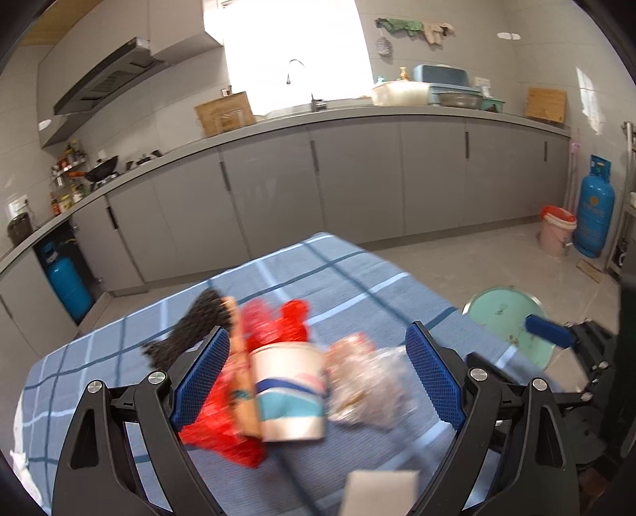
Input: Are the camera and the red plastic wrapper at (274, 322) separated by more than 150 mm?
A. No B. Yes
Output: B.
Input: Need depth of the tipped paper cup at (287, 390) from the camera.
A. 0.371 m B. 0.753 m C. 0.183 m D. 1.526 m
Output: C.
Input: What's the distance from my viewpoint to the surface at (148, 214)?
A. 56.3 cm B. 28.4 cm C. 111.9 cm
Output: C.
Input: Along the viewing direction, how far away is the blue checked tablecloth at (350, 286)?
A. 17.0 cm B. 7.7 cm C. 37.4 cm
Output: C.
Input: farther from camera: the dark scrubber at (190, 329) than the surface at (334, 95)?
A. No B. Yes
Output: A.
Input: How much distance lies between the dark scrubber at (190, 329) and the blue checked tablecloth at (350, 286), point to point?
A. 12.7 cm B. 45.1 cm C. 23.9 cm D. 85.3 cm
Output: C.
